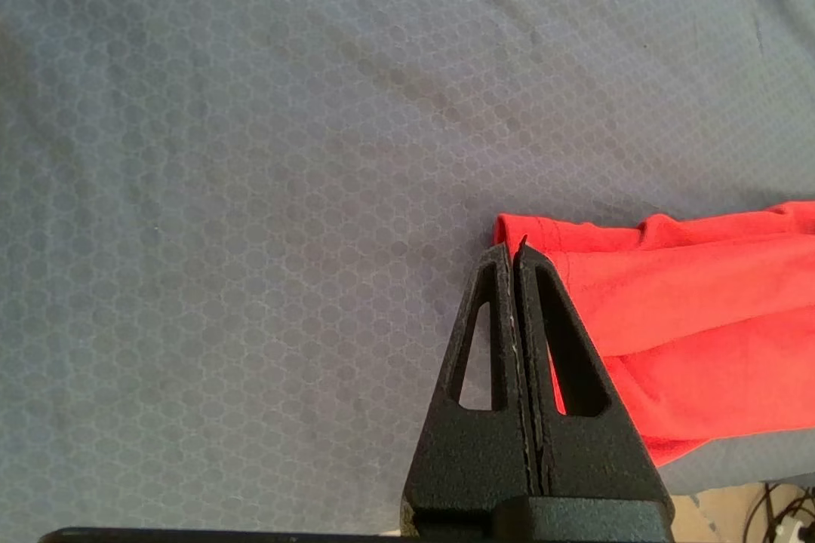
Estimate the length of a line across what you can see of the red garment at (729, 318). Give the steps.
Actual span ≈ 12.1 cm
Edge pixels: (722, 217), (739, 435)
Apparent span = √((739 − 722)² + (435 − 217)²) = 219 px
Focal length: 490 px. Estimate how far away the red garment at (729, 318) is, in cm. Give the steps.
Distance from the camera = focal length × actual span / apparent span = 490 × 12.1 / 219 = 27.1 cm
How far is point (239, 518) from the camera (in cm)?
19.2
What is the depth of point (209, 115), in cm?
17.2
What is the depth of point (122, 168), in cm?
16.3
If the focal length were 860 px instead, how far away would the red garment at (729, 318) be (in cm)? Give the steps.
Distance from the camera = focal length × actual span / apparent span = 860 × 12.1 / 219 = 47.5 cm
